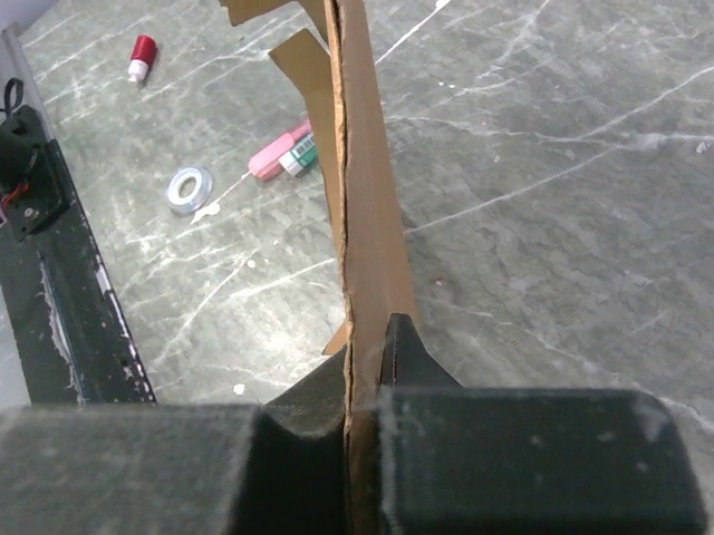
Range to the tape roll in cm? 46.0
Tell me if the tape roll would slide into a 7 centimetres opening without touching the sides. Yep.
